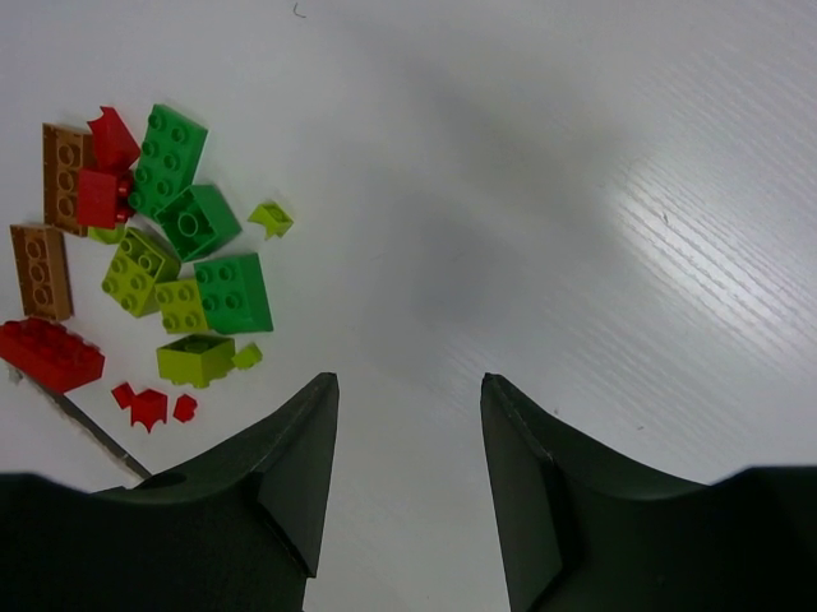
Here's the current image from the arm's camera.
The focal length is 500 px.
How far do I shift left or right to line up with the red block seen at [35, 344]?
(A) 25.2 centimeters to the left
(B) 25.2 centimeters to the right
(A)
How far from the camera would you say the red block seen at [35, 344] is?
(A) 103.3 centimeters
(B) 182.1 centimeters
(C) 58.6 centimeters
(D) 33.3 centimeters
(D)
